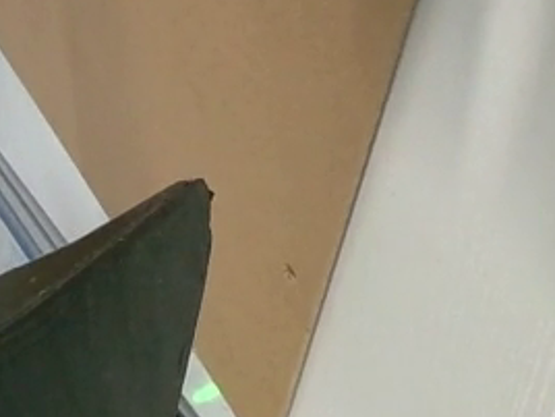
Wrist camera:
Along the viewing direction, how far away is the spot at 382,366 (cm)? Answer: 25.4 cm
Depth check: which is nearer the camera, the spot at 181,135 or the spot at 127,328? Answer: the spot at 127,328
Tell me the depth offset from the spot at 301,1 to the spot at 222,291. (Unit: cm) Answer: 12.0 cm
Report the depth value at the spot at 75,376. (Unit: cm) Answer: 10.0 cm
